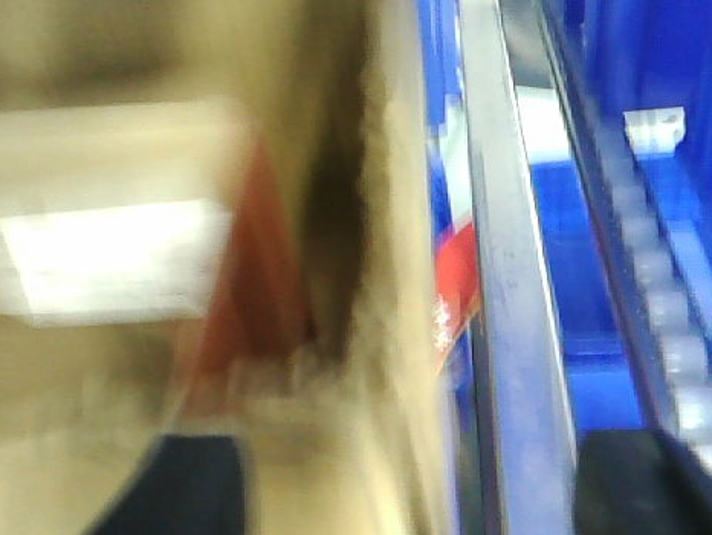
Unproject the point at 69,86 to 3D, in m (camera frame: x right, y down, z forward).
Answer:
(-0.156, -0.099, 0.430)

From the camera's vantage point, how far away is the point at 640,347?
0.392 meters

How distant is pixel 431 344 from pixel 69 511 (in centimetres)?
8.6

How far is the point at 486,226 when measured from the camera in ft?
1.456

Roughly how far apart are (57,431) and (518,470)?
0.760ft

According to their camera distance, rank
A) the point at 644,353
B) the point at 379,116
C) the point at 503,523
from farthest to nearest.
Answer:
the point at 644,353 → the point at 503,523 → the point at 379,116

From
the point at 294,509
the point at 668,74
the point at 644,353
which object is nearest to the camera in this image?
the point at 294,509

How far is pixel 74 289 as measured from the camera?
307mm

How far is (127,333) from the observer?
36.6cm

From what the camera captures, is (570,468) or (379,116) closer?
(379,116)

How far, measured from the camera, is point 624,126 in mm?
537

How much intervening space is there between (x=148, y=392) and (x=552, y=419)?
183 mm

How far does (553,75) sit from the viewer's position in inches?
23.11

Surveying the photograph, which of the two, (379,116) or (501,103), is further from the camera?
(501,103)

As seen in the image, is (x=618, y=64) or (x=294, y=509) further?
(x=618, y=64)

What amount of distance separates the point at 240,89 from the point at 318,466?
1.136 ft

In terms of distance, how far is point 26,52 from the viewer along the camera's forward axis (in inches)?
16.29

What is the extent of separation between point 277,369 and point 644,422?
18.1 centimetres

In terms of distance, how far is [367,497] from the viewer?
0.394 ft

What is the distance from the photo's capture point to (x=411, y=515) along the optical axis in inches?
5.51

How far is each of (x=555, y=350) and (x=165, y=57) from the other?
0.260m

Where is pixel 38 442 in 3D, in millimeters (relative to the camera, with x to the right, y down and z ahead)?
(-49, 27, 122)

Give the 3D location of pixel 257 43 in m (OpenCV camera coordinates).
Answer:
(-0.053, -0.121, 0.416)
